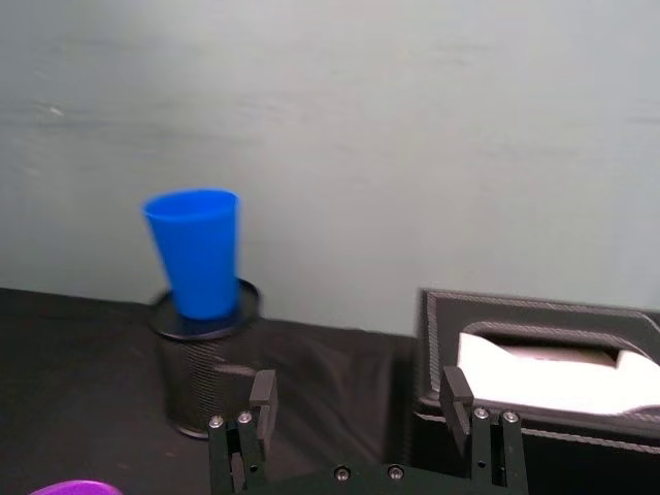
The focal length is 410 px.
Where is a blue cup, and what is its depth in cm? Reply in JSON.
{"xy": [191, 222], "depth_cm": 25.0}
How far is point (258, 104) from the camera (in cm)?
65.1
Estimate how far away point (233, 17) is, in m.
0.602
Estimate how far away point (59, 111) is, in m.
0.713
